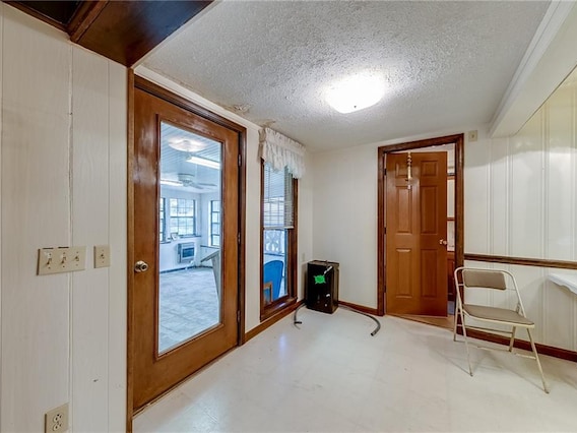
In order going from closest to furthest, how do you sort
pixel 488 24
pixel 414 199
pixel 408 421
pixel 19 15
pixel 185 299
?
1. pixel 19 15
2. pixel 488 24
3. pixel 408 421
4. pixel 185 299
5. pixel 414 199

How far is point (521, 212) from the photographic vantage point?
2515mm

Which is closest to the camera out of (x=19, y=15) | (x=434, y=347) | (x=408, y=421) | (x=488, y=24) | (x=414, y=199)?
(x=19, y=15)

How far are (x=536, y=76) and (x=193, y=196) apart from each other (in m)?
2.45

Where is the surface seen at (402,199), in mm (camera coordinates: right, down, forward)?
(1476, -217, 3374)

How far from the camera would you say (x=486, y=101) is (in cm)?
215

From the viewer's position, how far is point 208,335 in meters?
2.14

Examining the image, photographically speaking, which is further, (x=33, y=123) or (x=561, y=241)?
(x=561, y=241)

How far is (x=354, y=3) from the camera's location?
1174 mm

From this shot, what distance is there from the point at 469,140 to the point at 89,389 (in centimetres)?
366

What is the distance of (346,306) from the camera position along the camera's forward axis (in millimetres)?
3530

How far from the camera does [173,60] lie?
1.60 m

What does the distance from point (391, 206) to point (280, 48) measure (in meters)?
2.50

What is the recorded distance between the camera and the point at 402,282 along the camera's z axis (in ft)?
11.0

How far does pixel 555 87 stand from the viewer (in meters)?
1.71

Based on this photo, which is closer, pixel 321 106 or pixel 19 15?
pixel 19 15

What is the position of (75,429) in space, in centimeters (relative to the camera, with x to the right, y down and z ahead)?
(-103, 103, 122)

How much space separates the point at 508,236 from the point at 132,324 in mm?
3276

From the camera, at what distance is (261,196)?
2776mm

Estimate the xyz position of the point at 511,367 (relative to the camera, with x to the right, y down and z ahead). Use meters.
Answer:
(1.83, 1.24, 2.16)

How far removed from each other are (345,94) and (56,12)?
162 centimetres

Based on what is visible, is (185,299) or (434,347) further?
(434,347)

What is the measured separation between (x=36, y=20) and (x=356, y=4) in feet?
4.64
